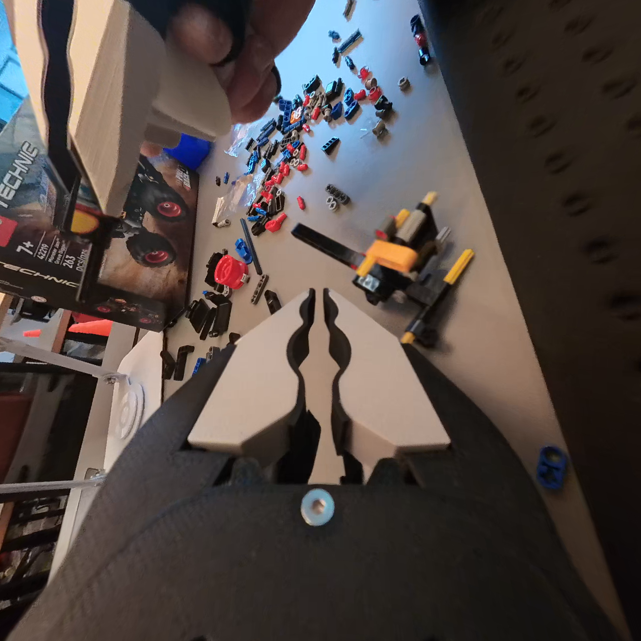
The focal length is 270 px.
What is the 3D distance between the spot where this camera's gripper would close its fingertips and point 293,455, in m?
0.112

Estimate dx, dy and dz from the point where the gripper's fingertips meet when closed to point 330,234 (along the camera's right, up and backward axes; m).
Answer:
(0.008, 0.054, -0.066)

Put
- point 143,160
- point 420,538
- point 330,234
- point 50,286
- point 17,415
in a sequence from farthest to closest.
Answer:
1. point 17,415
2. point 143,160
3. point 50,286
4. point 330,234
5. point 420,538

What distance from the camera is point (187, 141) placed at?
0.426 meters

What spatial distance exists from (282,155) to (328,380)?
10.12 inches

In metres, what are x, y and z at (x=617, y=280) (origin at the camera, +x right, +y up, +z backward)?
(0.102, 0.014, -0.092)

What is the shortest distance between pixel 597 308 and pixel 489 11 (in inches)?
7.15

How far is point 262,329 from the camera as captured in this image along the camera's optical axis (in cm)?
10.2

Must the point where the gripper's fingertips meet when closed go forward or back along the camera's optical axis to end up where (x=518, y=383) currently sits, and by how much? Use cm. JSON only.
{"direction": "back", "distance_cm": 3.4}

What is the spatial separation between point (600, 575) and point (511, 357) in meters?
0.076

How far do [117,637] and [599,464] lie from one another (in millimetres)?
129

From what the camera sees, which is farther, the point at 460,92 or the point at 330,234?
the point at 330,234

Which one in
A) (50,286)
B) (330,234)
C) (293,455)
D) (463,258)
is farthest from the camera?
(50,286)

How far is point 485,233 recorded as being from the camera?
14.3 centimetres

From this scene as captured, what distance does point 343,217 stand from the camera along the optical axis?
21.3 centimetres

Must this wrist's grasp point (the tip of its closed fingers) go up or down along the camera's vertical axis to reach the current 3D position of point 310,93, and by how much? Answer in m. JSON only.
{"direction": "up", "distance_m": 0.229}

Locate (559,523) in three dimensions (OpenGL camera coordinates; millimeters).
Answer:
(89, -75, -100)

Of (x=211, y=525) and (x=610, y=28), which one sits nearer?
(x=211, y=525)

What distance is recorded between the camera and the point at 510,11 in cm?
14.4

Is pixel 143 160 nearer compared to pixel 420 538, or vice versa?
pixel 420 538

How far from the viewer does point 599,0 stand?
4.64 inches

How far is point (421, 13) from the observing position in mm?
215

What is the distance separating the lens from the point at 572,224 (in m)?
0.104

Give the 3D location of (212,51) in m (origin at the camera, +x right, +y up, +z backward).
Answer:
(-0.042, 0.105, -0.105)

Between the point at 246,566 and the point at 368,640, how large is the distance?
0.77 inches

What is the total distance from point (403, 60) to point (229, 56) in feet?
0.570

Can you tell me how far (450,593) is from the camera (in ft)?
0.131
